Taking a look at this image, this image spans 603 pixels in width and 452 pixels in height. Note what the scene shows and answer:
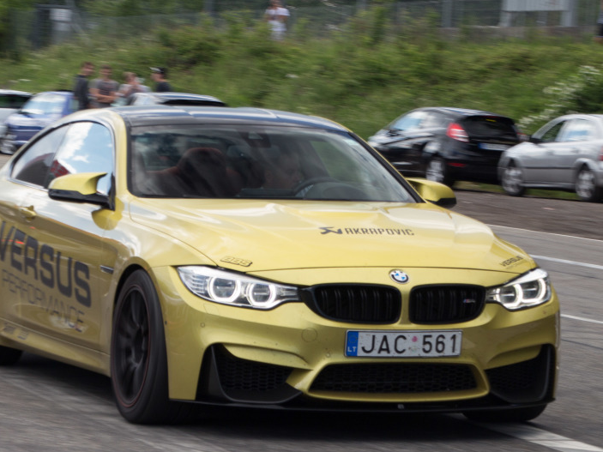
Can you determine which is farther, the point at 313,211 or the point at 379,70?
the point at 379,70

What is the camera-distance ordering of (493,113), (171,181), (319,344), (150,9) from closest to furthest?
(319,344)
(171,181)
(493,113)
(150,9)

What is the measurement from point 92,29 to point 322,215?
44.4 metres

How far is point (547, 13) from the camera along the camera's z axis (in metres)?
35.7

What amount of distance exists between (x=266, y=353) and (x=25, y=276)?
1944 mm

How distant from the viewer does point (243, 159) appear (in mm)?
7050

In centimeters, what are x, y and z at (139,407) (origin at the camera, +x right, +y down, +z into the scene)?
(-67, 76, 613)

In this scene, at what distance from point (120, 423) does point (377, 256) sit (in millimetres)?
1313

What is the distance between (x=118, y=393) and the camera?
6.37 m

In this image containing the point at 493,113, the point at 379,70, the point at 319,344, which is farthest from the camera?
the point at 379,70

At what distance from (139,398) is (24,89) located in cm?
4286

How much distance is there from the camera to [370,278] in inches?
230

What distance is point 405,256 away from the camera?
601 cm

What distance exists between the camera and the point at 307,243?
6044 millimetres

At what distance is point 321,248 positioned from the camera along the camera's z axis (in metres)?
6.01

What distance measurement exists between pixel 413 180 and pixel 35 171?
1.99 m

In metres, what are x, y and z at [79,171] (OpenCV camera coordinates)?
(-1.11, -0.27, 7.32)

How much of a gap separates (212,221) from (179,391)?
76cm

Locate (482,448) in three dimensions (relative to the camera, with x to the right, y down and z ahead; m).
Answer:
(0.73, 0.90, 6.05)

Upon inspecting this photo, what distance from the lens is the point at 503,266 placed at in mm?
6232

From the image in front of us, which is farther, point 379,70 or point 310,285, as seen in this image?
point 379,70

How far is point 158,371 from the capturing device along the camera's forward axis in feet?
19.6

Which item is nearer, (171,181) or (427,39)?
(171,181)
